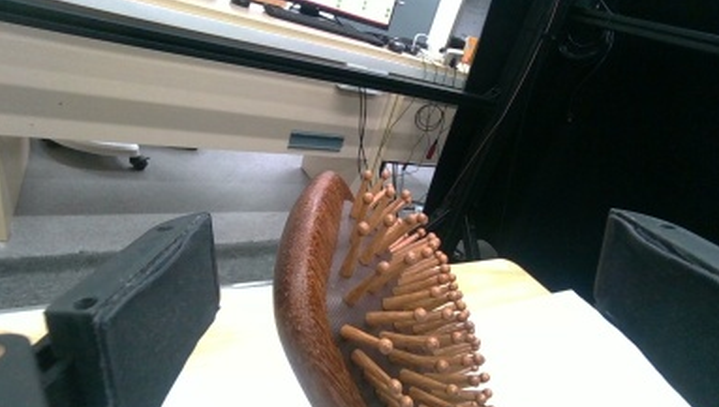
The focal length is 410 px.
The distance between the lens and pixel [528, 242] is 148 cm.
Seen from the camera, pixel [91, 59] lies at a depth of 103 cm.
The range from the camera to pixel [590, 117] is 127 cm.
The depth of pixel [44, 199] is 134 cm.
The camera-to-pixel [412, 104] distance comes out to 155 cm.
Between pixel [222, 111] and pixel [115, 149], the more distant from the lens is pixel [115, 149].
